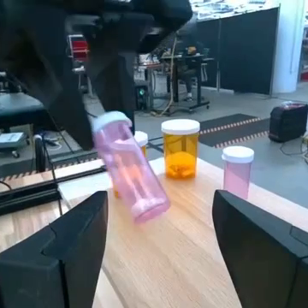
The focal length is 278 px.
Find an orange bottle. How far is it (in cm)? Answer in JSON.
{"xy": [181, 149], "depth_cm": 32.9}
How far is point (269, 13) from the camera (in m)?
4.638
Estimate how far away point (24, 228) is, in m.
0.517
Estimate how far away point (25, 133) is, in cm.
341.2
